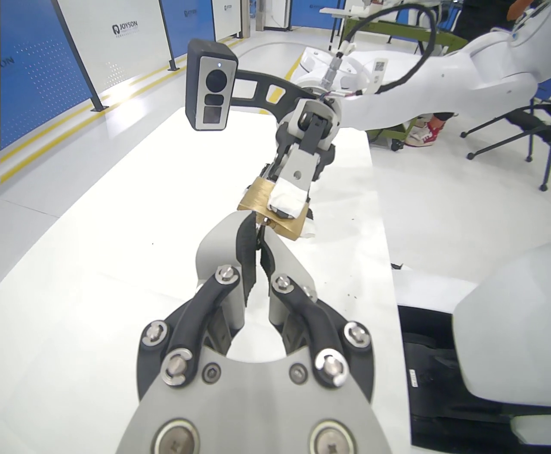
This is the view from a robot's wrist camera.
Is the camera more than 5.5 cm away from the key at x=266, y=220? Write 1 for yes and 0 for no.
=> 1
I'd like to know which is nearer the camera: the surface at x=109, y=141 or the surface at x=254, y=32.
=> I'd say the surface at x=109, y=141.
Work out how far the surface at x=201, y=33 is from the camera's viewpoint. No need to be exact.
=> I'd estimate 306 cm.
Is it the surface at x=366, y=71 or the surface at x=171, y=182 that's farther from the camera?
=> The surface at x=171, y=182 sits farther back.
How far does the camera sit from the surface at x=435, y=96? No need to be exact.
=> 27 cm.
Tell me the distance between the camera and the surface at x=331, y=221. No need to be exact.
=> 38 cm, roughly.
